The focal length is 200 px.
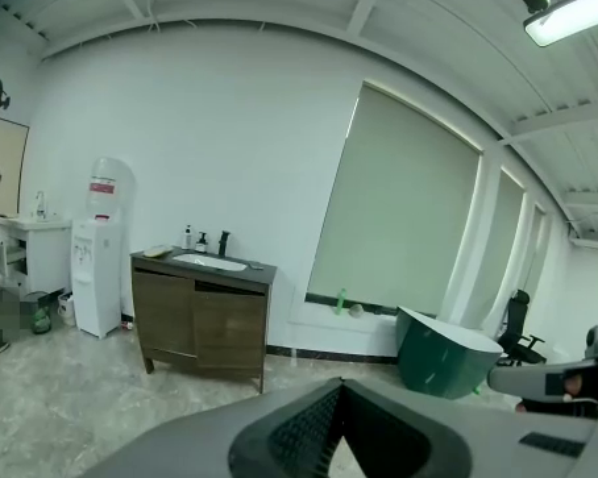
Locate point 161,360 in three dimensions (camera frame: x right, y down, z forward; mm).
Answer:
(-889, 687, 1000)

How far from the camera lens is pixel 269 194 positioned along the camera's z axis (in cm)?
149.1

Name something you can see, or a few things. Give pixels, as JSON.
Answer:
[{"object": "water dispenser", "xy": [99, 249]}]

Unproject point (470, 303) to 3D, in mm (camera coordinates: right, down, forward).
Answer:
(2011, 690, 1710)

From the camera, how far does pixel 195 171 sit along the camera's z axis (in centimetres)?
145.9

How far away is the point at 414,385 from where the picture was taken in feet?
3.657

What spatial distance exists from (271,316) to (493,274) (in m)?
2.621

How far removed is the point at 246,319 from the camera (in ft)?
3.343

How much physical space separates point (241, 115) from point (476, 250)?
8.164ft

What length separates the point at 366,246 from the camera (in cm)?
167.3

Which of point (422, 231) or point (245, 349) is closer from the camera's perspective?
point (245, 349)

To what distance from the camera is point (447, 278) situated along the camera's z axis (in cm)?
173.0

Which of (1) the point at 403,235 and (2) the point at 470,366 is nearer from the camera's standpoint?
(2) the point at 470,366

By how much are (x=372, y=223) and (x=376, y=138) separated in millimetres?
761

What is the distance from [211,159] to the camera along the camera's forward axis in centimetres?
146.2

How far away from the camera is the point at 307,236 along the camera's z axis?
4.968 ft

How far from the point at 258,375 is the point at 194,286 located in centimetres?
65.4
